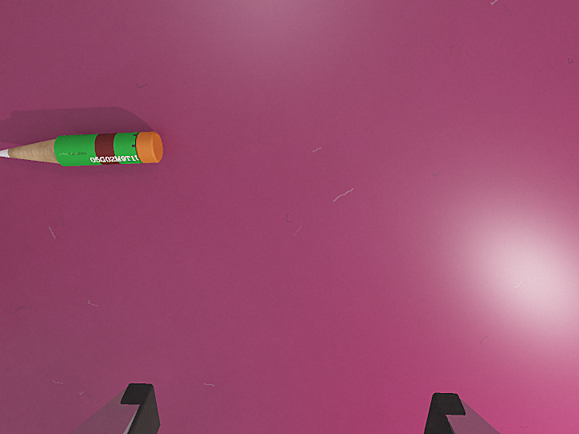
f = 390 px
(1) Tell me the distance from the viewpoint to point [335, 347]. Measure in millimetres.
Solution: Around 293 mm.
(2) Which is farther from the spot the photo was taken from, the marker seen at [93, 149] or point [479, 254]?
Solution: Point [479, 254] is the more distant one.
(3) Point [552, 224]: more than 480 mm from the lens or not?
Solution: no
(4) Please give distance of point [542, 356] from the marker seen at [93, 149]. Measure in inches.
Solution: They're about 13.3 in apart.
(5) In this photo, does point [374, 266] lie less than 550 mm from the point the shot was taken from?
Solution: yes
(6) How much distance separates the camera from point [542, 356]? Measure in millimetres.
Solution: The camera is 294 mm from point [542, 356].
